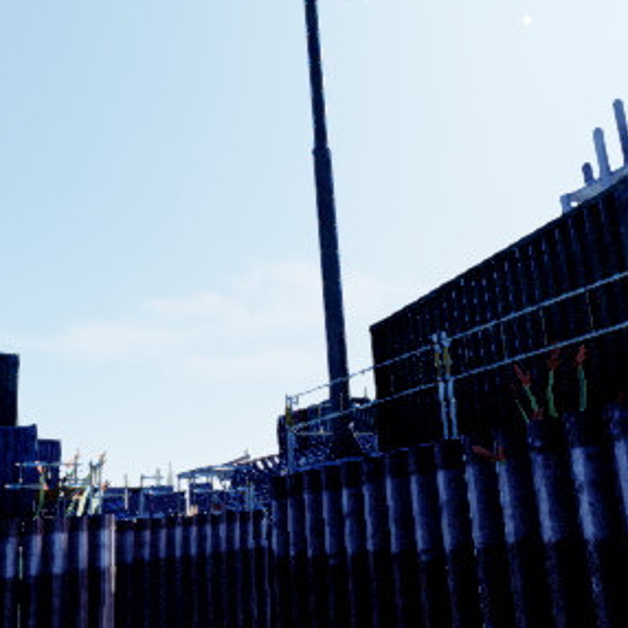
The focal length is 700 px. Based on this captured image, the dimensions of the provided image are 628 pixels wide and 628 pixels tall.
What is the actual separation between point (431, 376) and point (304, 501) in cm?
277

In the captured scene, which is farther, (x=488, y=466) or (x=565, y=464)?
(x=488, y=466)

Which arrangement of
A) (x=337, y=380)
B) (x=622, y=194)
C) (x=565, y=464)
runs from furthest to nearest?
(x=337, y=380), (x=622, y=194), (x=565, y=464)

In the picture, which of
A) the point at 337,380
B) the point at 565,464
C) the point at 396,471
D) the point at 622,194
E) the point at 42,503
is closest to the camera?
the point at 565,464

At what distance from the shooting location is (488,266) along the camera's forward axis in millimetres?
9776

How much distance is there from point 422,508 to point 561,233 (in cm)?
380

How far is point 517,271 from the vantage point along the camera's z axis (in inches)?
363

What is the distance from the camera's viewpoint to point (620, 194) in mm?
7617

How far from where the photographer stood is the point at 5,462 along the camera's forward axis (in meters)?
19.5

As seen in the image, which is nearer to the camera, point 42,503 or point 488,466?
point 488,466

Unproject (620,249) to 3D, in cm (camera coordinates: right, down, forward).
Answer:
(352, -73, 760)

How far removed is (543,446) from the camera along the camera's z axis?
695 cm

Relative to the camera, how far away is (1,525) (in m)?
16.9

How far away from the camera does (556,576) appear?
660 cm

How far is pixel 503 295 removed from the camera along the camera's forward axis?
941 centimetres

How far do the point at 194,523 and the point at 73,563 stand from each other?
617 cm

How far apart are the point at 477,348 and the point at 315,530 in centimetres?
360

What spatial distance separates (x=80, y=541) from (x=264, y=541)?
8105 millimetres

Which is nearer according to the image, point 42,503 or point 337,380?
point 337,380

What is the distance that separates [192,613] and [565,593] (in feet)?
59.5

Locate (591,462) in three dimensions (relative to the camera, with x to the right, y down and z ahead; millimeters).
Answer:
(2733, 1449, 6474)

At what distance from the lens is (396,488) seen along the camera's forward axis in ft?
29.2

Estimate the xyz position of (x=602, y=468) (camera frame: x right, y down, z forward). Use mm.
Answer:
(2827, 1507, 6431)
